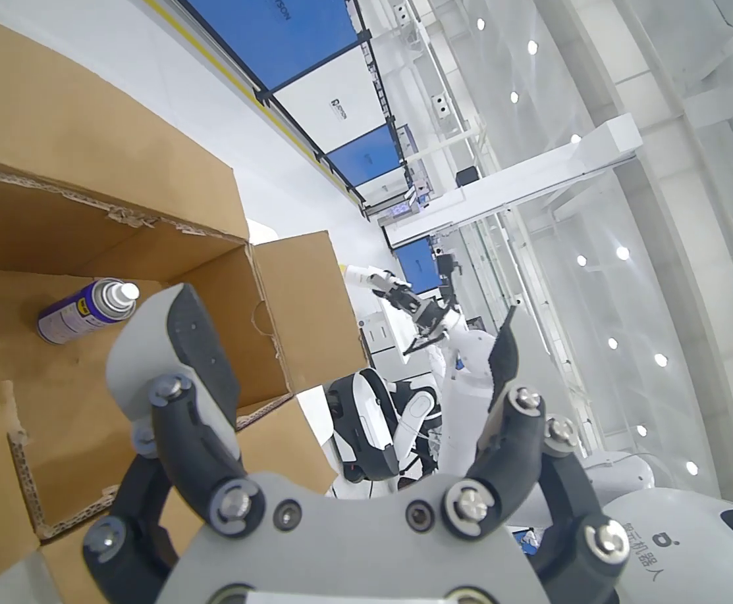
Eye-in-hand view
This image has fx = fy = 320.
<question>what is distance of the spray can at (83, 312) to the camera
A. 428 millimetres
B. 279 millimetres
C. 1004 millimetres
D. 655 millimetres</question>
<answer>B. 279 millimetres</answer>
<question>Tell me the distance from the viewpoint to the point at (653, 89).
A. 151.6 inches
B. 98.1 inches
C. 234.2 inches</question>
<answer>A. 151.6 inches</answer>
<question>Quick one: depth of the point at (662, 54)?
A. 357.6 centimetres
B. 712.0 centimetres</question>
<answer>A. 357.6 centimetres</answer>
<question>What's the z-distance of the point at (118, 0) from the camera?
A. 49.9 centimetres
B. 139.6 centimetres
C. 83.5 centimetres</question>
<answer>B. 139.6 centimetres</answer>
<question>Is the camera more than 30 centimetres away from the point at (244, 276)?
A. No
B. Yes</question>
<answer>B. Yes</answer>
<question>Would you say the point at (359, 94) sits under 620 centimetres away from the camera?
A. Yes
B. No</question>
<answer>A. Yes</answer>
